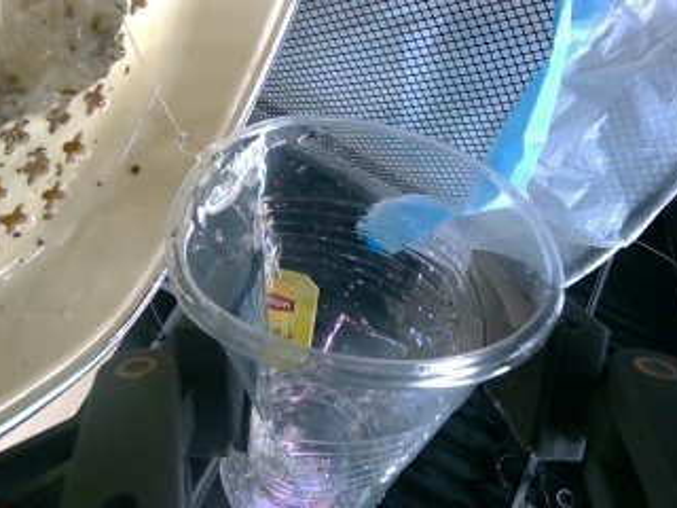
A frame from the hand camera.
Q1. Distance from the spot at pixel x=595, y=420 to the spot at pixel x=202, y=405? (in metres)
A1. around 0.064 metres

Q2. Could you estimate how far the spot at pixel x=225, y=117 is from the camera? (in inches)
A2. around 5.2 inches

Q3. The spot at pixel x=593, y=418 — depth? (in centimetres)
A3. around 7.4 centimetres

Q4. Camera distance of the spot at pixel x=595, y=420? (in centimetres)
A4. around 7.4 centimetres

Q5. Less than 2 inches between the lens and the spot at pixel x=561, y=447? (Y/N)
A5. N

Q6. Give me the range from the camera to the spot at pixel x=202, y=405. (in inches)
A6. around 3.0 inches

